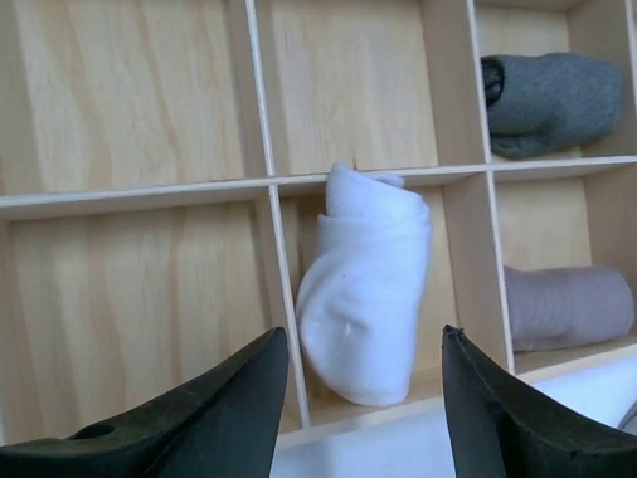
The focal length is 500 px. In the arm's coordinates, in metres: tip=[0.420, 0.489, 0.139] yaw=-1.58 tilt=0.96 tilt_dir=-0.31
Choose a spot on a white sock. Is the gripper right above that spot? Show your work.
White sock: at (363, 287)
Going straight down, the gripper lands at: (301, 324)
Offset right in the picture ≈ 0.023 m
Offset up in the picture ≈ 0.017 m
Picture right, in the arm's axes = (cos(yaw), sin(yaw)) = (cos(-1.58), sin(-1.58)) = (-0.009, -1.000)
Picture up, in the arm's axes = (-sin(yaw), cos(yaw)) = (1.000, -0.009)
Move = offset right × picture right + offset up × picture up = 0.023 × (-0.009, -1.000) + 0.017 × (1.000, -0.009) = (0.017, -0.023) m
Target = tip + move = (0.420, 0.489) + (0.017, -0.023) = (0.437, 0.466) m
Length of the move = √(0.017² + (-0.023)²) = 0.029 m
Lined up (within 0.02 m)? 0.029 ≥ 0.02, so no
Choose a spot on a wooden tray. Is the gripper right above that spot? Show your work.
Wooden tray: at (161, 125)
Going straight down, the gripper lands at: (301, 324)
Offset right in the picture ≈ -0.061 m
Offset up in the picture ≈ 0.094 m
Picture right, in the arm's axes = (cos(yaw), sin(yaw)) = (cos(-1.58), sin(-1.58)) = (-0.009, -1.000)
Picture up, in the arm's axes = (-sin(yaw), cos(yaw)) = (1.000, -0.009)
Move = offset right × picture right + offset up × picture up = -0.061 × (-0.009, -1.000) + 0.094 × (1.000, -0.009) = (0.095, 0.060) m
Target = tip + move = (0.420, 0.489) + (0.095, 0.060) = (0.515, 0.549) m
Length of the move = √(0.095² + 0.060²) = 0.112 m
Lined up (within 0.02 m)? 0.112 ≥ 0.02, so no
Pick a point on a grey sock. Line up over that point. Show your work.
Grey sock: at (553, 102)
Going straight down, the gripper lands at: (301, 324)
Offset right in the picture ≈ 0.134 m
Offset up in the picture ≈ 0.117 m
Picture right, in the arm's axes = (cos(yaw), sin(yaw)) = (cos(-1.58), sin(-1.58)) = (-0.009, -1.000)
Picture up, in the arm's axes = (-sin(yaw), cos(yaw)) = (1.000, -0.009)
Move = offset right × picture right + offset up × picture up = 0.134 × (-0.009, -1.000) + 0.117 × (1.000, -0.009) = (0.116, -0.135) m
Target = tip + move = (0.420, 0.489) + (0.116, -0.135) = (0.536, 0.354) m
Length of the move = √(0.116² + (-0.135)²) = 0.178 m
Already lined up (within 0.02 m)? 0.178 ≥ 0.02, so no
